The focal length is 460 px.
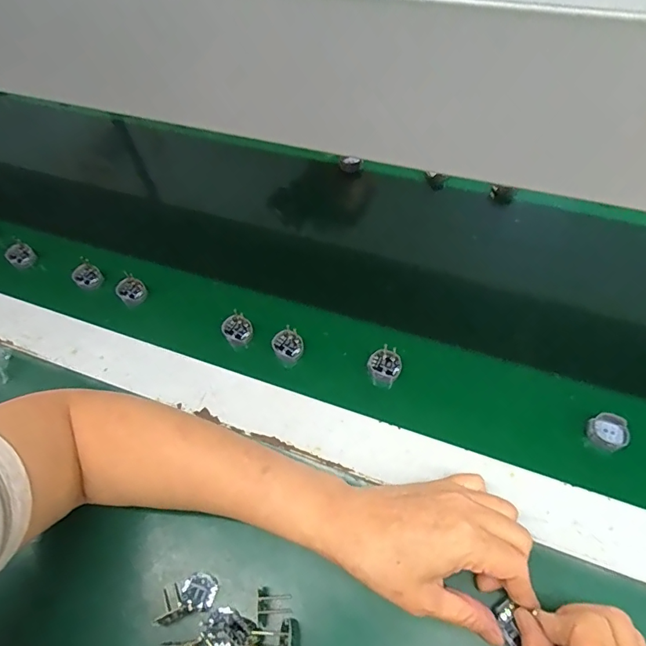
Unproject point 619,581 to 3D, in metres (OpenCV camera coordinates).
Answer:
(0.197, 0.172, 0.304)

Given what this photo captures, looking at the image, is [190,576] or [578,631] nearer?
[578,631]

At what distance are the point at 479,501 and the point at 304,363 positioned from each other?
0.197 m

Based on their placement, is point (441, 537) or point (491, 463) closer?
point (441, 537)

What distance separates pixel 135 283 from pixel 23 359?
12.3cm

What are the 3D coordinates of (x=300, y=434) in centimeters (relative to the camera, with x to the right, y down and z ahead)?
(-1.9, 9.2, 37.7)

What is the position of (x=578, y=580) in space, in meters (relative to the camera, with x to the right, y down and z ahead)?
(0.169, 0.171, 0.303)

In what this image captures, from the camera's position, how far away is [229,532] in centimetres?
34.1

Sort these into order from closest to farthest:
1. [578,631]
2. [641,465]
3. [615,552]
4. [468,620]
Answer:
[578,631], [468,620], [615,552], [641,465]

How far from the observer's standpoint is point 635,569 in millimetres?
307

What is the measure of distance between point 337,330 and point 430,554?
222 millimetres

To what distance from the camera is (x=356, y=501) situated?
29.8 cm

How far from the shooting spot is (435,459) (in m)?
0.359

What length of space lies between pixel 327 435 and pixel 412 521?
11.2 centimetres

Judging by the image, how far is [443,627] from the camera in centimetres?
30.0

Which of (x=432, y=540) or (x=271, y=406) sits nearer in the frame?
(x=432, y=540)

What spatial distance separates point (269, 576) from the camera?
32.8 cm

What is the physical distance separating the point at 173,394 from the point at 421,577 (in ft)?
0.805

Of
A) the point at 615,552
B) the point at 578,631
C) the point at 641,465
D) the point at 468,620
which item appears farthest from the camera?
the point at 641,465

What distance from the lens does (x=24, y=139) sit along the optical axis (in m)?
0.860

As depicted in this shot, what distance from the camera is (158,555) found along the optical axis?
333 mm

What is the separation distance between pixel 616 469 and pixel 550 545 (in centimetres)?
9.9

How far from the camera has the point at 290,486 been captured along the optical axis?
0.301 m
